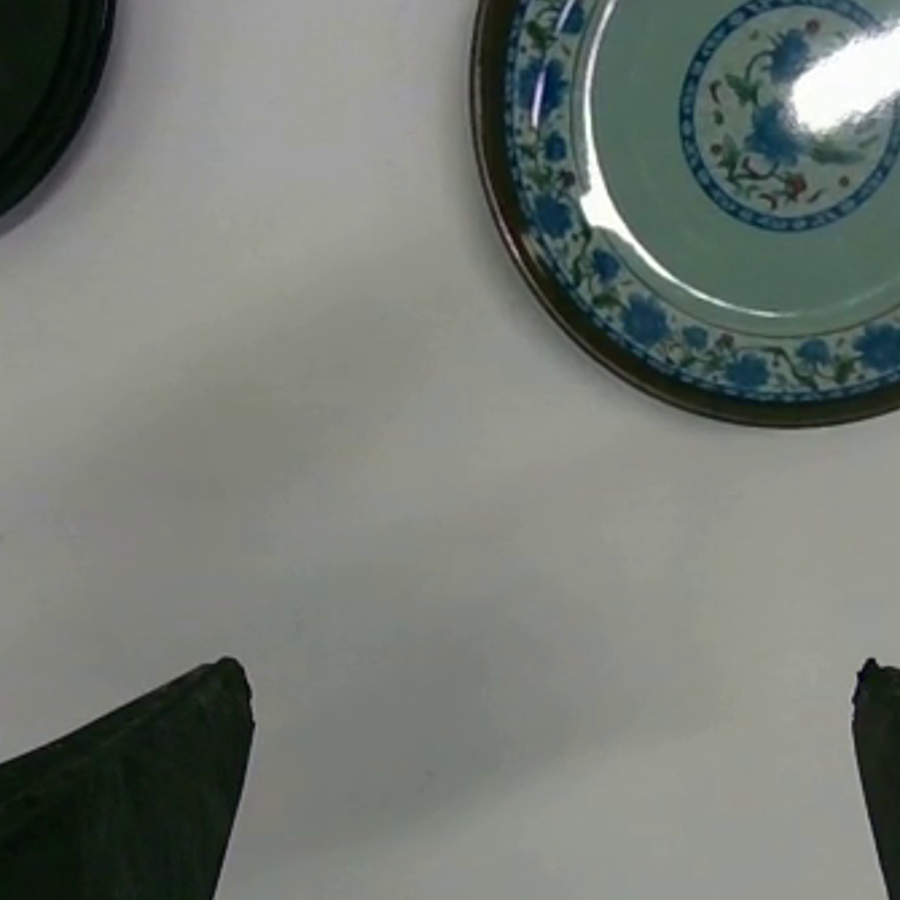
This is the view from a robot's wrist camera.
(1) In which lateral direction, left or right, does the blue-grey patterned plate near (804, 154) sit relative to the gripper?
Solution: Right
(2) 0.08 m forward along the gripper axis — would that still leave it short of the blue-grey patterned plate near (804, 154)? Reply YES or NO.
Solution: YES
